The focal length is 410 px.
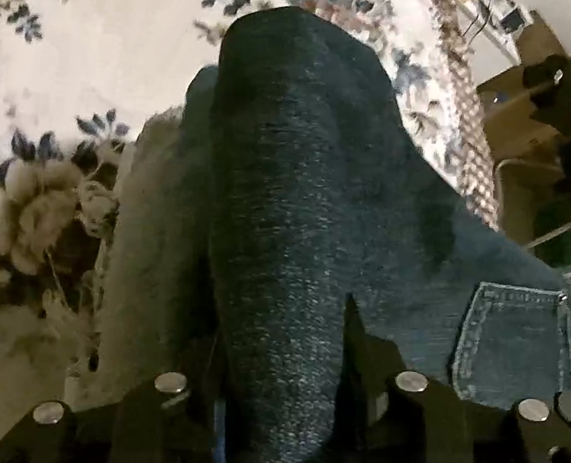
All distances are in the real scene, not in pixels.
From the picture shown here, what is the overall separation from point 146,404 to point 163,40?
417 millimetres

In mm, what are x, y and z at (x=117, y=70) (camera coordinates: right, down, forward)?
(-165, -154, 354)

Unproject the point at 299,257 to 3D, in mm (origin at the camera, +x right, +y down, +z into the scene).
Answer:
(3, 6, 99)

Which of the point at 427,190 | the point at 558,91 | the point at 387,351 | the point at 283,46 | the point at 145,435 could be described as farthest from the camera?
the point at 558,91

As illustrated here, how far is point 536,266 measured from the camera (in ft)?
0.801

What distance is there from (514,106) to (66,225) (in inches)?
67.60

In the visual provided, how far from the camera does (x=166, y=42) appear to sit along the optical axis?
0.400m

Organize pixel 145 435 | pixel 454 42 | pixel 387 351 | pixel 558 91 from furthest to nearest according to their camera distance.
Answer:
pixel 558 91, pixel 454 42, pixel 387 351, pixel 145 435

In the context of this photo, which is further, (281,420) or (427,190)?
(427,190)

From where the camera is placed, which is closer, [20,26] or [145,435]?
[145,435]

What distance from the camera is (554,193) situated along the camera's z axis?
5.985 feet

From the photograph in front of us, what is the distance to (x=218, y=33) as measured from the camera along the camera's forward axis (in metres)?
0.451

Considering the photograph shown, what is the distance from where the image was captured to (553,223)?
6.468 ft

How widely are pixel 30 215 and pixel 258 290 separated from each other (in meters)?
0.265

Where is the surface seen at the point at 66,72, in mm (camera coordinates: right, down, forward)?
(-205, -143, 321)

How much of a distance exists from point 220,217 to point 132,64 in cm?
33.5

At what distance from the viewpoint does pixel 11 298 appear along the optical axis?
0.825 feet

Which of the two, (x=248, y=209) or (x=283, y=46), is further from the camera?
(x=283, y=46)

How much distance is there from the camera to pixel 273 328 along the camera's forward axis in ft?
0.293

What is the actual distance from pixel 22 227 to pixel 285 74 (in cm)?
25.3

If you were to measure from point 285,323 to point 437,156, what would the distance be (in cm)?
60.8

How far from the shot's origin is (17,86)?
0.290 m

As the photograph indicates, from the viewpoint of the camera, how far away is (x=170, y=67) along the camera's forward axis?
39.5 centimetres
